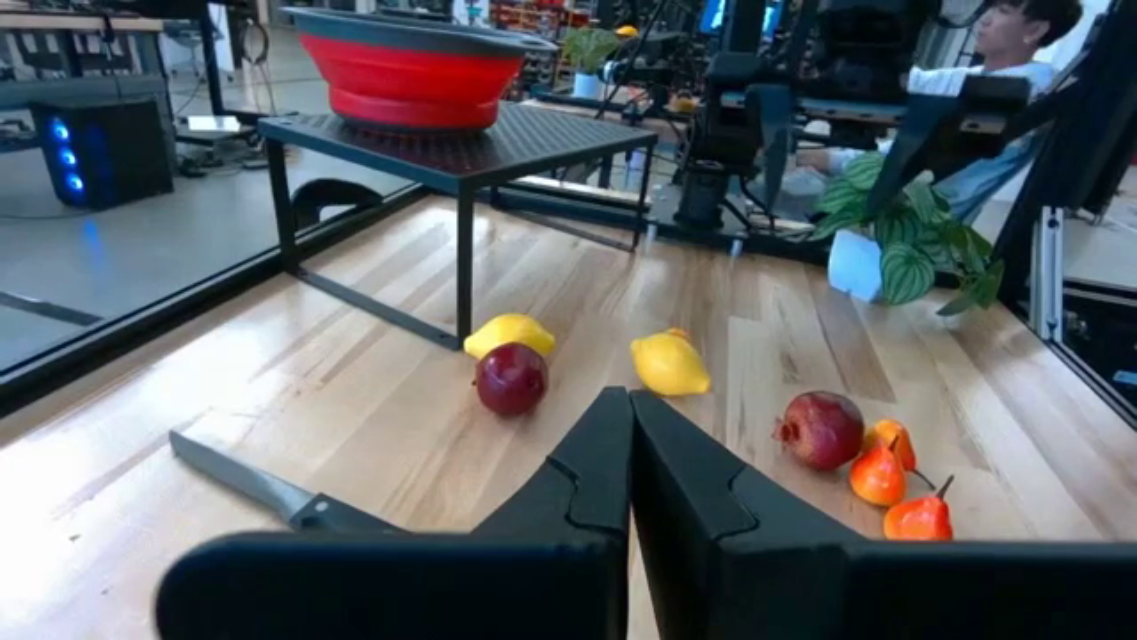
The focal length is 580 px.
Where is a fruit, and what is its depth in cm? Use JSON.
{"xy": [819, 429], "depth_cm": 35.6}
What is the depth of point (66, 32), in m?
3.121
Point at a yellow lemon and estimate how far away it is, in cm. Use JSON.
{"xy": [665, 356], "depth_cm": 41.5}
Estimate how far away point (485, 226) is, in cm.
73.1
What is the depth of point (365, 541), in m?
0.035
